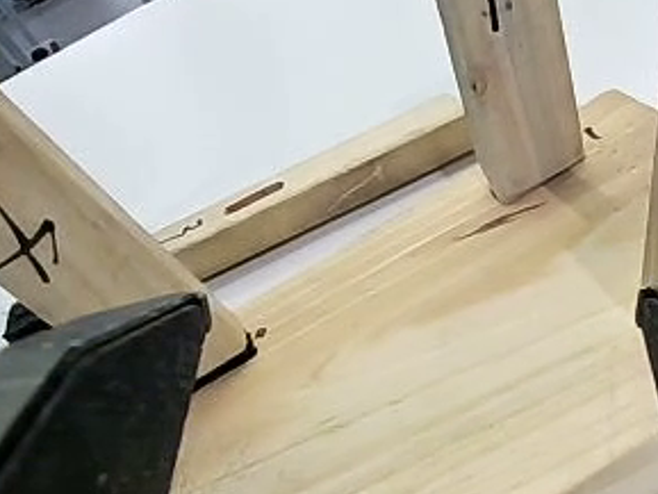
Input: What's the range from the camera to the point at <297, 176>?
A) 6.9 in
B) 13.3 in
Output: B
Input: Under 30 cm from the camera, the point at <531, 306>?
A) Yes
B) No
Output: A
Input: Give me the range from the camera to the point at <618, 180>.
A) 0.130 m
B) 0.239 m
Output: B
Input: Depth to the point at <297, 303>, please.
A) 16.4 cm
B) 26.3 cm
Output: B
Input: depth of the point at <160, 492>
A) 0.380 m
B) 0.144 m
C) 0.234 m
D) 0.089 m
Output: D
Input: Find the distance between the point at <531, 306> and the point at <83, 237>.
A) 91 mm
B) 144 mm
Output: B
